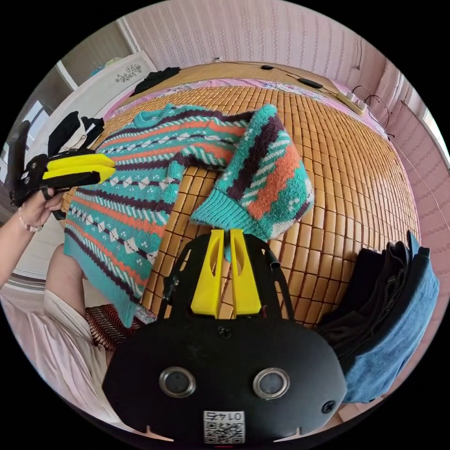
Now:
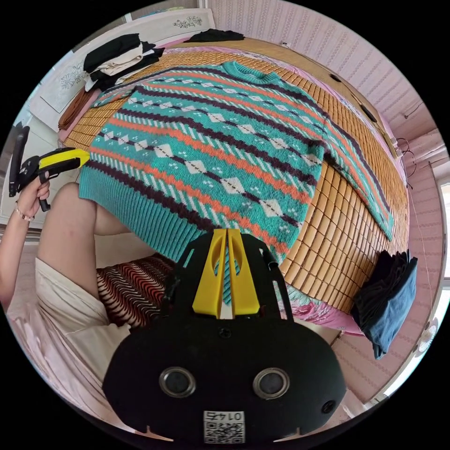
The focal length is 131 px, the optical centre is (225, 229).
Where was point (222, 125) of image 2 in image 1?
[116, 186]
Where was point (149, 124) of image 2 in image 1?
[88, 199]
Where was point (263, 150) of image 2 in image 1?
[131, 197]
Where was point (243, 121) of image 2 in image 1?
[127, 175]
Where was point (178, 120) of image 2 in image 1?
[95, 194]
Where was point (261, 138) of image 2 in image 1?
[133, 186]
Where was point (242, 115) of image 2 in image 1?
[128, 170]
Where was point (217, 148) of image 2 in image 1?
[110, 208]
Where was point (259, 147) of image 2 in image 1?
[130, 195]
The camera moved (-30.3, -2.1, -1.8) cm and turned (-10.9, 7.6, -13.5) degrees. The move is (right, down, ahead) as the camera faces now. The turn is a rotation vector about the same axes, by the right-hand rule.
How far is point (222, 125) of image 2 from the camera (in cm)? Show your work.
Match in image 1: (116, 186)
Lens distortion: too large to triangulate
Depth by eye ≈ 23.4 cm
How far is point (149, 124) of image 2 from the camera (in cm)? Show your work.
Match in image 1: (88, 199)
Lens distortion: too large to triangulate
Depth by eye ≈ 22.6 cm
